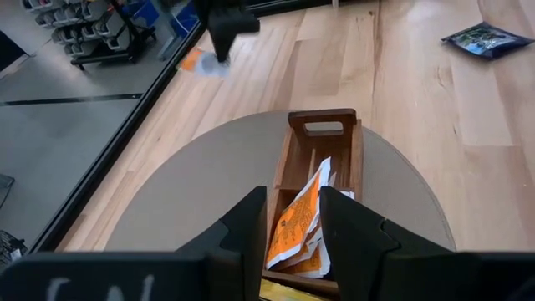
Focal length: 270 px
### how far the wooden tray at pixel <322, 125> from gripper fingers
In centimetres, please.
About 20.3 cm from the wooden tray at pixel <322, 125>.

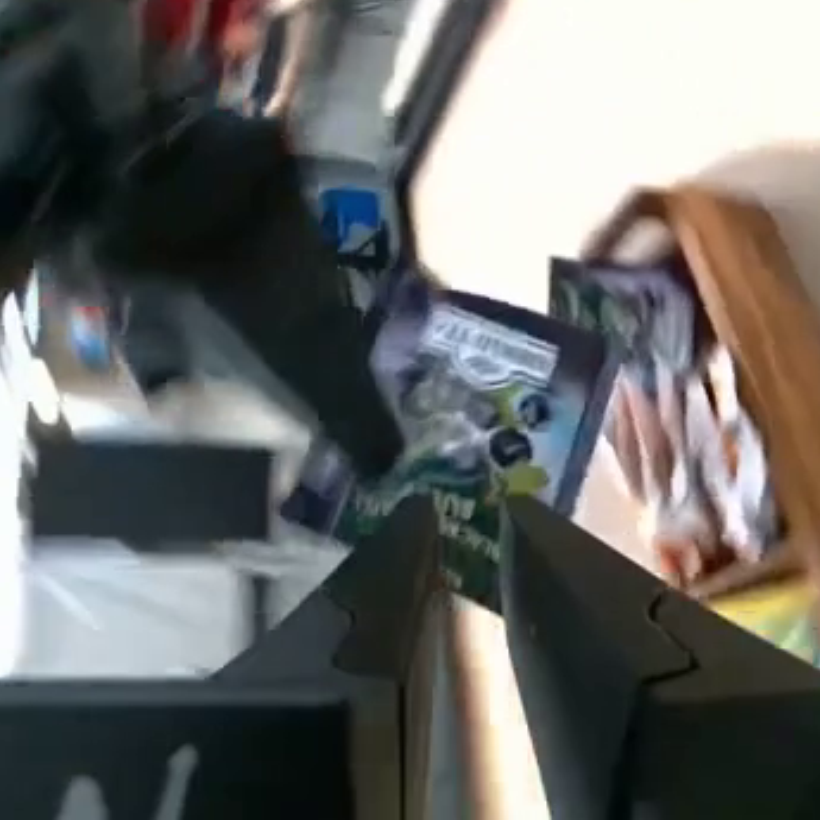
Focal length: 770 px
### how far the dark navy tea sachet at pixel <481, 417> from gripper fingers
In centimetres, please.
About 7.5 cm from the dark navy tea sachet at pixel <481, 417>.

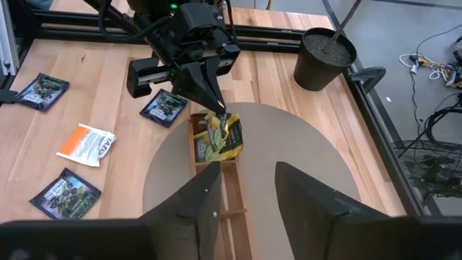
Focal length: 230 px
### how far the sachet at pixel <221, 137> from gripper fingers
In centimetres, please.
About 25.1 cm from the sachet at pixel <221, 137>.

